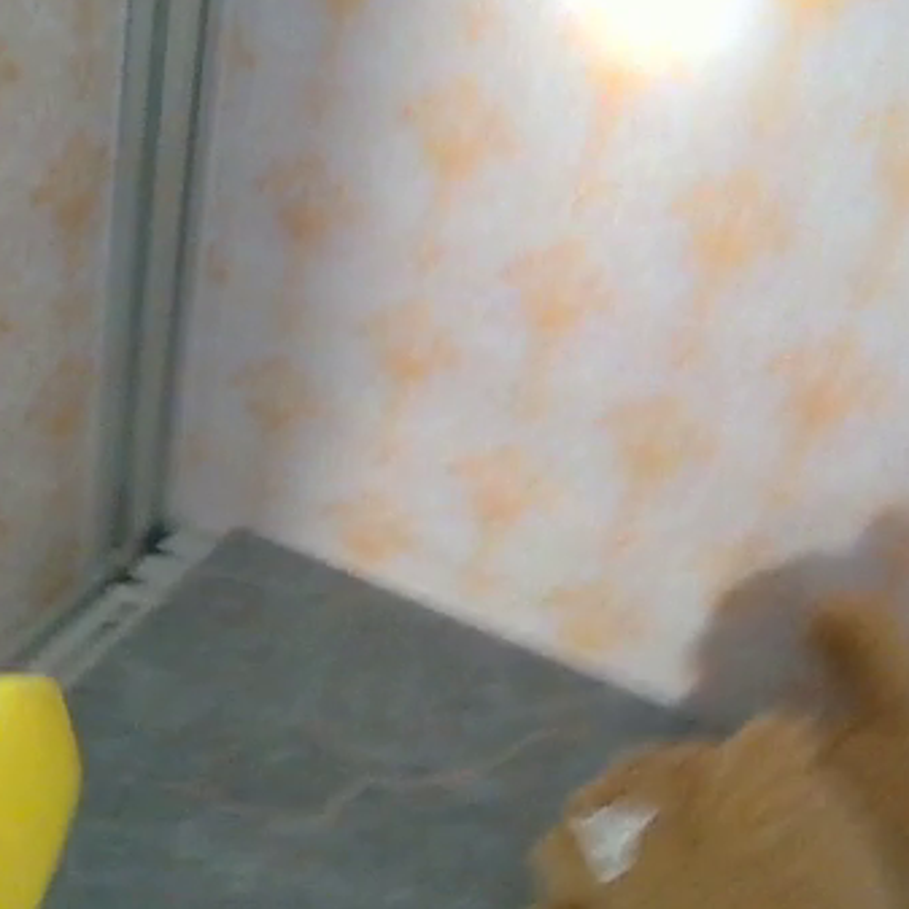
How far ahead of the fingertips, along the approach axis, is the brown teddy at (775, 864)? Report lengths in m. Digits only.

0.185

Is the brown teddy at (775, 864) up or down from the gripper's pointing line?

down

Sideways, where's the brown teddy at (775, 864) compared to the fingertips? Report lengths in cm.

6.7 right

